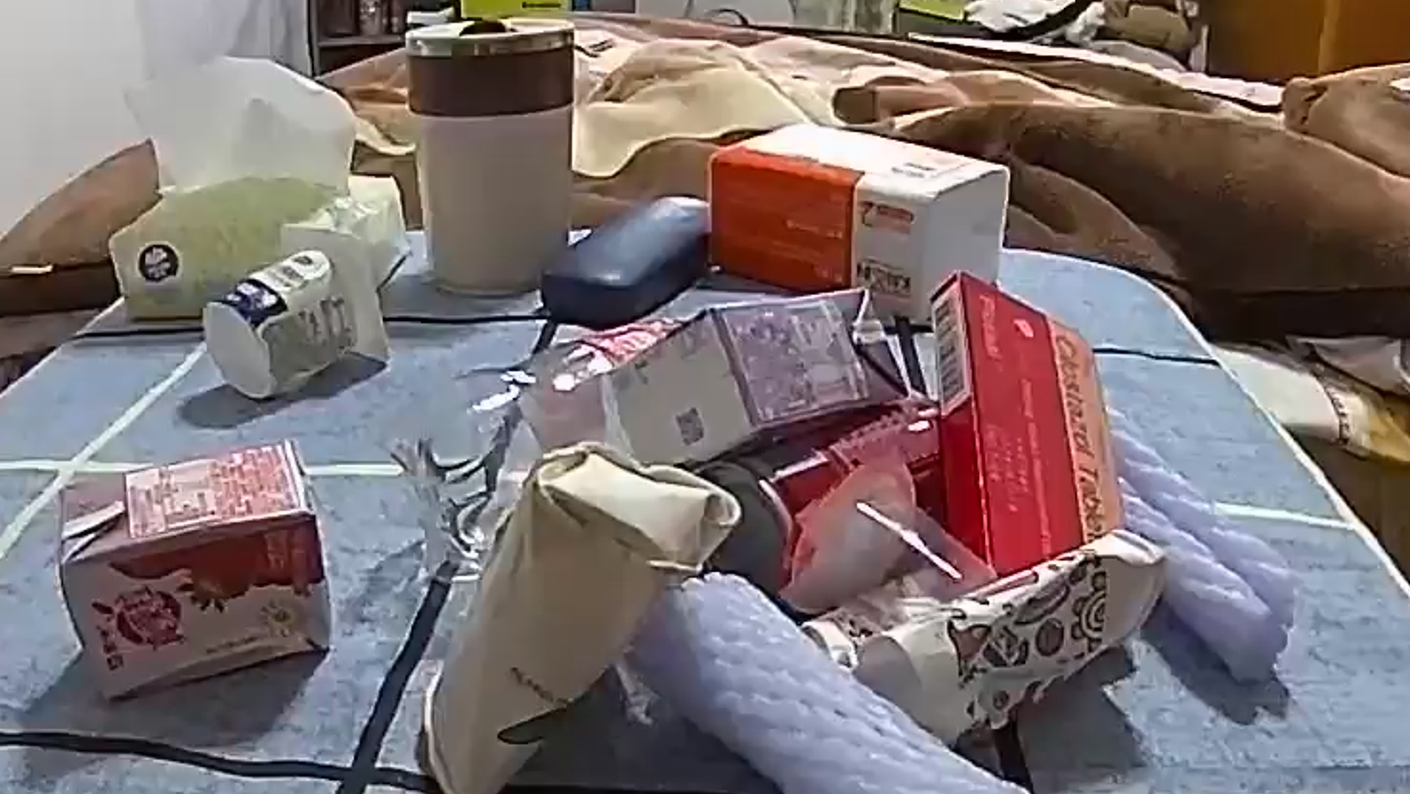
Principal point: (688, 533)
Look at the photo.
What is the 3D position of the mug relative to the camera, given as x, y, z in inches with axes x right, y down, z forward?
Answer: (-3.6, -8.0, 21.4)
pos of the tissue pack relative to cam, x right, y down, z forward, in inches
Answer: (-8.7, -7.2, 21.4)
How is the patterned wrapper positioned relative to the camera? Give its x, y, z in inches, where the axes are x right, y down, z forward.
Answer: (3.1, 0.6, 10.9)
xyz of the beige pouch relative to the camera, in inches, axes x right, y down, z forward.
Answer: (-0.9, 0.4, 9.7)
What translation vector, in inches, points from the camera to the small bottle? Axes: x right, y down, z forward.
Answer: (-6.2, -4.0, 18.2)
